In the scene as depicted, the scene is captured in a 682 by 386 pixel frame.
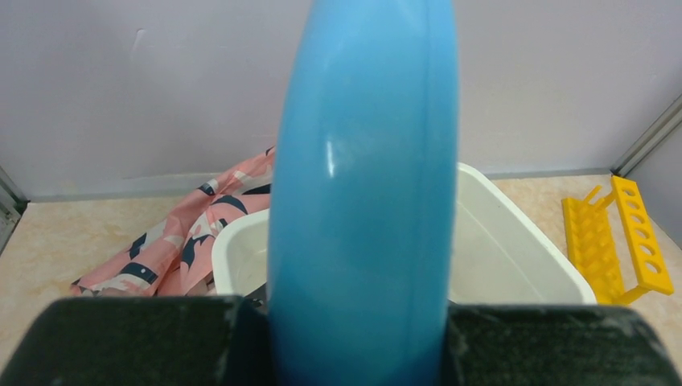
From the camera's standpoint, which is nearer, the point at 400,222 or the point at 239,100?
the point at 400,222

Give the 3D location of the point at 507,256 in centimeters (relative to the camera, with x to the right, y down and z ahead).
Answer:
(18.8, 7.4, 40.5)

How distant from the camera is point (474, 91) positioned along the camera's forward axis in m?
0.567

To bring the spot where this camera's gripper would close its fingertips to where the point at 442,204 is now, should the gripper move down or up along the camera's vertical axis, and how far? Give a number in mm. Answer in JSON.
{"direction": "up", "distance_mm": 17}

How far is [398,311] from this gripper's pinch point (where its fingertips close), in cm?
8.8

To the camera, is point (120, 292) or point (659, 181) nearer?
point (120, 292)

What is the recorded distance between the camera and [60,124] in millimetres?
479

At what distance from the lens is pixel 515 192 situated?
68.5cm

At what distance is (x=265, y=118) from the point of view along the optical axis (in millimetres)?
537

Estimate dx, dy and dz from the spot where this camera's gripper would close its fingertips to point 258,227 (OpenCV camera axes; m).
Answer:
(-0.087, 0.014, 0.195)

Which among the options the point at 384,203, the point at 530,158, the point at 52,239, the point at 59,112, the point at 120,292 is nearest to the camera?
the point at 384,203

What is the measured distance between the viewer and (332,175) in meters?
0.064

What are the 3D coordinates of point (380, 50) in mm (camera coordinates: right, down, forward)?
(6, -27, 65)

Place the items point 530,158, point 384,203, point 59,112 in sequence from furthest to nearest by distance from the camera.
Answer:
point 530,158, point 59,112, point 384,203

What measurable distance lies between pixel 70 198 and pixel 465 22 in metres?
0.660

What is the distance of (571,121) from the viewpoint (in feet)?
2.167

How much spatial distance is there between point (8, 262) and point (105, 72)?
291 mm

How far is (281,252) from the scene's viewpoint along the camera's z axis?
0.070 m

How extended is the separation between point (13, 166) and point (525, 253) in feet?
2.345

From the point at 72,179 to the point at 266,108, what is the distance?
1.101 feet

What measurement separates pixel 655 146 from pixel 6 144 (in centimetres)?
116.4

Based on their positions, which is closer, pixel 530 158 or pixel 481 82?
pixel 481 82

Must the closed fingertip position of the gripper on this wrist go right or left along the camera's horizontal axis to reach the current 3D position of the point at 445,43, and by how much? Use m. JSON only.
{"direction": "right", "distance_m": 0.019}

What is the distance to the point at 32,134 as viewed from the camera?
1.579 feet

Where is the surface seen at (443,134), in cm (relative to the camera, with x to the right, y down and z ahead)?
(1.8, -1.1, 6.4)

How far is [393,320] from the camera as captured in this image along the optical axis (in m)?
0.062

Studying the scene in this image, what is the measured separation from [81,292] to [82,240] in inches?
3.84
